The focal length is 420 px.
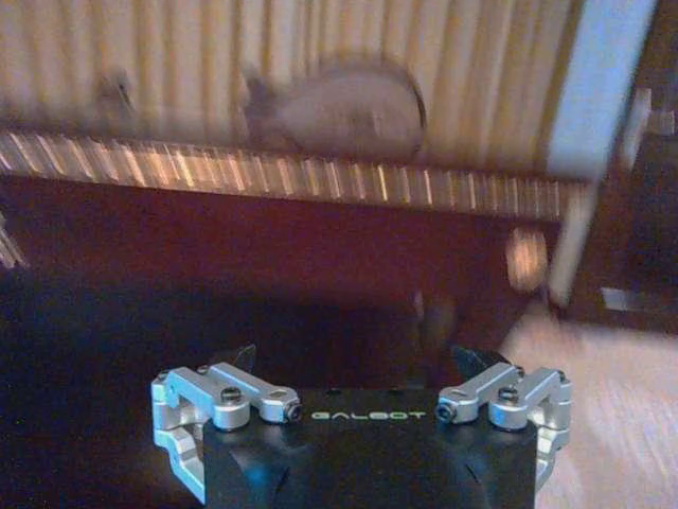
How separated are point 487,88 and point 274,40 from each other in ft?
3.75

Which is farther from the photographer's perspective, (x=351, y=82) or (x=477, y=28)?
(x=477, y=28)

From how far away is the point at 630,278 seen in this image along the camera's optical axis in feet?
5.84

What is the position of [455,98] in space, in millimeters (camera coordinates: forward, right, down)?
(2238, 652, -861)

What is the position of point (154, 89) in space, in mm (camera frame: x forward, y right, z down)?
(2172, -950, -883)

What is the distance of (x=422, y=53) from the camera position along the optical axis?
214.8cm

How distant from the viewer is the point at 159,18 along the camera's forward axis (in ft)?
6.69

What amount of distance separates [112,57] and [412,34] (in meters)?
1.53

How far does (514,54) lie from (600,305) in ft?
4.34

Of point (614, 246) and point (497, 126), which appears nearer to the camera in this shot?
point (614, 246)

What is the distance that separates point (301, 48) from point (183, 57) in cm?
60.5

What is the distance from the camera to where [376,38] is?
2.12m

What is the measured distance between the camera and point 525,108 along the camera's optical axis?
2.23 metres

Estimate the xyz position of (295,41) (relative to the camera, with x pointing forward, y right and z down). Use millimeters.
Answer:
(2107, -201, -1099)

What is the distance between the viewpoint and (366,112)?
5.412 feet

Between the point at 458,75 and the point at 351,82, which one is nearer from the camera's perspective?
the point at 351,82

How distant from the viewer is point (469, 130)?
2299 mm

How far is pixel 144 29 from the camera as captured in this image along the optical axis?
2.05m

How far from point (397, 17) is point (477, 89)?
0.56 m

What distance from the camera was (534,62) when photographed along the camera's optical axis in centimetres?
214.3

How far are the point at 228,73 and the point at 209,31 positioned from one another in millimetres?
212
